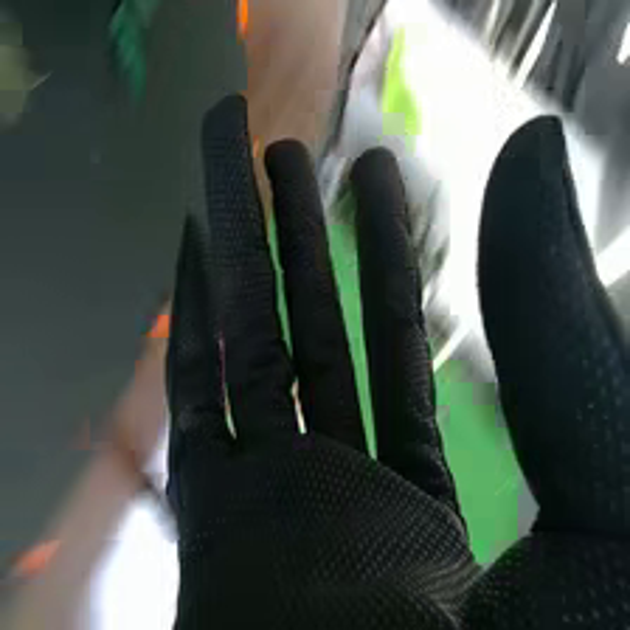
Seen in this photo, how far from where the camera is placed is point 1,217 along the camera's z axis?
0.15m

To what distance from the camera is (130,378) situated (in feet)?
0.95

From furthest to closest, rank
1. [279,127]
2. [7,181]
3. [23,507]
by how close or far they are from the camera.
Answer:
[279,127] → [23,507] → [7,181]

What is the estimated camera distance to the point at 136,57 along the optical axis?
7.28 inches

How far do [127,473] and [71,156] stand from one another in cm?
24.2

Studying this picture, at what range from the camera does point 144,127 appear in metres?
0.21

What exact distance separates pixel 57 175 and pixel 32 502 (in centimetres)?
15.7

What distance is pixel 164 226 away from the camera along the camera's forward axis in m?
0.26

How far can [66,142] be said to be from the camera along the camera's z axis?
0.546ft

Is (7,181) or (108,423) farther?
(108,423)

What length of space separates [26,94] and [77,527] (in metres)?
0.25

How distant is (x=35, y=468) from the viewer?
226mm

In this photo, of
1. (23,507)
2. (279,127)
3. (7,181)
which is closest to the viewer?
(7,181)

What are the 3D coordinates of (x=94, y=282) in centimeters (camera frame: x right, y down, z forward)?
(-15.3, -1.2, 21.5)

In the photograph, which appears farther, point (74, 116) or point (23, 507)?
point (23, 507)

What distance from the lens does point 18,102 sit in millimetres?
143

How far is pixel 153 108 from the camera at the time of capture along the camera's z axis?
0.684ft

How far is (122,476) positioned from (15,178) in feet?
0.78

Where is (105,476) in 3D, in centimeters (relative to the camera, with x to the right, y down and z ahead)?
(-20.9, 9.1, 30.9)

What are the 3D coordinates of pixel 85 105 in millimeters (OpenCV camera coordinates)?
(-125, -63, 169)

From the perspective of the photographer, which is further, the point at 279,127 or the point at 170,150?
the point at 279,127

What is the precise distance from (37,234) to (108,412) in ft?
0.44

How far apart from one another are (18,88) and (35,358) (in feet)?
0.33
